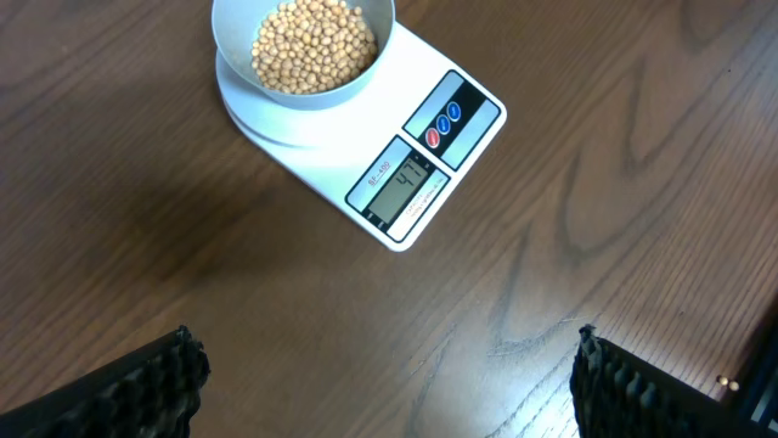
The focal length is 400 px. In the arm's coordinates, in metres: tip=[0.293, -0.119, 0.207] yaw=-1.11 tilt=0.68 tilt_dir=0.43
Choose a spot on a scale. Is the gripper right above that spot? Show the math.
Scale: pixel (382, 151)
Going straight down, the gripper lands at: (382, 324)
Error right in the picture ≈ -0.004 m
Error up in the picture ≈ 0.130 m
Picture right, in the arm's axes = (cos(yaw), sin(yaw)) = (cos(-1.11), sin(-1.11)) = (0.445, -0.896)
Picture up, in the arm's axes = (-sin(yaw), cos(yaw)) = (0.896, 0.445)
Move = error right * picture right + error up * picture up = -0.004 * (0.445, -0.896) + 0.130 * (0.896, 0.445) = (0.115, 0.061) m
Target = tip + move = (0.293, -0.119) + (0.115, 0.061) = (0.408, -0.058) m
Length of the move = sqrt(0.115^2 + 0.061^2) = 0.130 m
Lined up (within 0.02 m)? 0.130 >= 0.02, so no
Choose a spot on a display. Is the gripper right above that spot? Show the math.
Display: pixel (401, 187)
Going straight down, the gripper lands at: (382, 324)
Error right in the picture ≈ 0.012 m
Error up in the picture ≈ 0.102 m
Picture right, in the arm's axes = (cos(yaw), sin(yaw)) = (cos(-1.11), sin(-1.11)) = (0.445, -0.896)
Picture up, in the arm's axes = (-sin(yaw), cos(yaw)) = (0.896, 0.445)
Move = error right * picture right + error up * picture up = 0.012 * (0.445, -0.896) + 0.102 * (0.896, 0.445) = (0.097, 0.035) m
Target = tip + move = (0.293, -0.119) + (0.097, 0.035) = (0.390, -0.084) m
Length of the move = sqrt(0.097^2 + 0.035^2) = 0.103 m
Lined up (within 0.02 m)? 0.103 >= 0.02, so no
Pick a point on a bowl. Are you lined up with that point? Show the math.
Bowl: pixel (241, 26)
Going straight down, the gripper lands at: (382, 324)
Error right in the picture ≈ -0.105 m
Error up in the picture ≈ 0.205 m
Picture right, in the arm's axes = (cos(yaw), sin(yaw)) = (cos(-1.11), sin(-1.11)) = (0.445, -0.896)
Picture up, in the arm's axes = (-sin(yaw), cos(yaw)) = (0.896, 0.445)
Move = error right * picture right + error up * picture up = -0.105 * (0.445, -0.896) + 0.205 * (0.896, 0.445) = (0.137, 0.185) m
Target = tip + move = (0.293, -0.119) + (0.137, 0.185) = (0.430, 0.066) m
Length of the move = sqrt(0.137^2 + 0.185^2) = 0.230 m
Lined up (within 0.02 m)? 0.230 >= 0.02, so no
